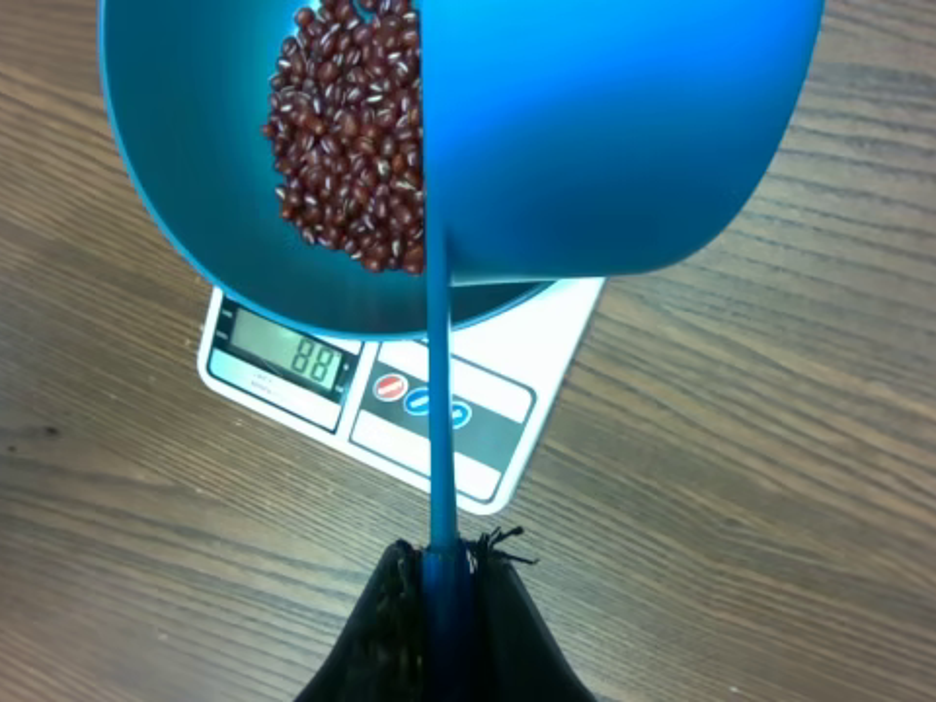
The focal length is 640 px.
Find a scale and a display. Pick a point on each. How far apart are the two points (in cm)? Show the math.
Scale: at (338, 389), depth ≈ 27.0 cm
Display: at (264, 340), depth ≈ 27.6 cm
Offset in the image plane ≈ 4.0 cm
Depth offset = 27.6 - 27.0 = 0.6 cm
Straight-line distance = sqrt(offset in the image plane^2 + depth offset^2) = sqrt(4.0^2 + 0.6^2) = 4.0 cm
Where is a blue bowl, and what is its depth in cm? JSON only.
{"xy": [186, 49], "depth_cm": 20.7}
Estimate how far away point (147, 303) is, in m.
0.305
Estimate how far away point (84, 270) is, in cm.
31.0
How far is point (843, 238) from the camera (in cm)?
24.2
